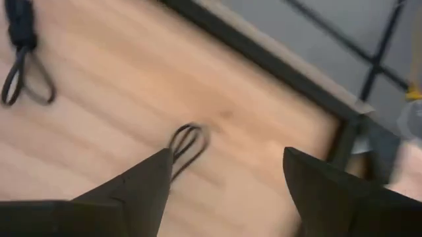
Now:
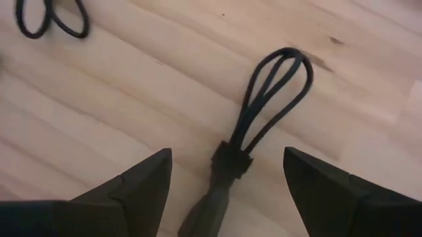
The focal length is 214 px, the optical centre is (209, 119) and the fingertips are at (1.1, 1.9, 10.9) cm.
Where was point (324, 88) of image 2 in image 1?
[217, 146]
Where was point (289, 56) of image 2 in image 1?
[193, 129]
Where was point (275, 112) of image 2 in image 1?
[186, 161]
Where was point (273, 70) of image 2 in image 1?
[184, 137]
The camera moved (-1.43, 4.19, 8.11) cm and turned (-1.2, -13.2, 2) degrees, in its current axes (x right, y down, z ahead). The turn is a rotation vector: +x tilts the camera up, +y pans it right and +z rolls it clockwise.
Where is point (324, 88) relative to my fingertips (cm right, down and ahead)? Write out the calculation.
In image 1: (217, 146)
Lens distortion: small
Without the rotation = (217, 146) rotated by (1.2, 13.2, -2) degrees = (269, 141)
Disparity in x = 269 − 324 = -55 px
Pixels from centre = 269 − 209 = 60 px
Depth = (focal length × move right − pixels from centre × move ahead) ÷ disparity = (214 × (-1.43) − 60 × 8.11) ÷ (-55) = (-306.02 − 486.6) ÷ (-55) = -792.62 ÷ (-55) = 14.4 cm
Right of the camera = (x − centre x) × depth ÷ focal length = (324 − 209) × 14.4 ÷ 214 = 7.7 cm
Down from the camera = (y − centre y) × depth ÷ focal length = (88 − 119) × 14.4 ÷ 214 = -2.1 cm
Offset = (right, down, depth) − fingertips = (7.7, -2.1, 14.4) − (1.1, 1.9, 10.9) = (6.6, -4.0, 3.5) cm
If I closed now, would that point be between the fingertips? no
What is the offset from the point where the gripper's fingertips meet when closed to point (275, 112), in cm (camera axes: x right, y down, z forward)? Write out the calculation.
In image 1: (186, 161)
Lens distortion: small
Without the rotation = (186, 161) rotated by (1.2, 13.2, -2) degrees = (237, 156)
Disparity in y = 156 − 112 = 44 px
Pixels from centre = 156 − 119 = 37 px
Depth = (focal length × move down − pixels from centre × move ahead) ÷ disparity = (214 × 4.19 − 37 × 8.11) ÷ 44 = (896.66 − 300.07) ÷ 44 = 596.59 ÷ 44 = 13.6 cm
Right of the camera = (x − centre x) × depth ÷ focal length = (275 − 209) × 13.6 ÷ 214 = 4.2 cm
Down from the camera = (y − centre y) × depth ÷ focal length = (112 − 119) × 13.6 ÷ 214 = -0.4 cm
Offset = (right, down, depth) − fingertips = (4.2, -0.4, 13.6) − (1.1, 1.9, 10.9) = (3.1, -2.3, 2.7) cm
If I closed now, would that point be between the fingertips? no
